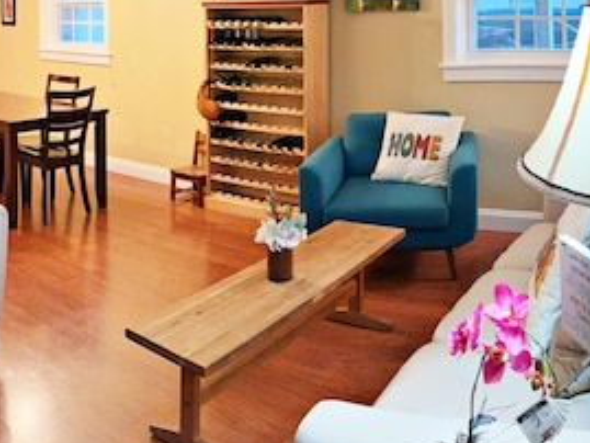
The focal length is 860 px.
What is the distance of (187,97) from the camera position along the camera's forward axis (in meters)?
6.80

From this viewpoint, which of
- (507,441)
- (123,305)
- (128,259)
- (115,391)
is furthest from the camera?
(128,259)

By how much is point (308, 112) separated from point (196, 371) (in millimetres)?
3391

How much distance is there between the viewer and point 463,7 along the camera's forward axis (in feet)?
17.7

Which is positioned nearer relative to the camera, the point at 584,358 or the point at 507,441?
the point at 507,441

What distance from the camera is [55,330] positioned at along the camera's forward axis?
12.4ft

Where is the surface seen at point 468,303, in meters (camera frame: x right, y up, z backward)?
(0.58, -0.28, -3.08)

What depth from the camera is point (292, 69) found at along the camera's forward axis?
227 inches

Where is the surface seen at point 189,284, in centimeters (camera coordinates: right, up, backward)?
(-55, -32, -450)

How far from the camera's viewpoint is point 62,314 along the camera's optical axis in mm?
3975

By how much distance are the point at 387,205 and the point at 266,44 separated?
76.2 inches

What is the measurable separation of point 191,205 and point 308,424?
4.61 m

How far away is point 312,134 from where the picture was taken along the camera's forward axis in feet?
18.8

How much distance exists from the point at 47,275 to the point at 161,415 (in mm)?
1773

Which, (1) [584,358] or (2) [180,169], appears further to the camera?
(2) [180,169]

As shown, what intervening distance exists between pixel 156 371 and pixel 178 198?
10.4 feet

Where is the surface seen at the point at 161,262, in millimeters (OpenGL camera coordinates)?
(-762, -229, -4865)

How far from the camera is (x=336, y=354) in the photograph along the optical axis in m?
3.61

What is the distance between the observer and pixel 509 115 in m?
5.39

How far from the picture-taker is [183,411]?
274 cm

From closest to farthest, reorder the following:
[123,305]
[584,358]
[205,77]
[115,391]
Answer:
[584,358] < [115,391] < [123,305] < [205,77]

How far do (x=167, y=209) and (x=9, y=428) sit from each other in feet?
11.1

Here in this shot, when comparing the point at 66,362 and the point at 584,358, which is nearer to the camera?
the point at 584,358
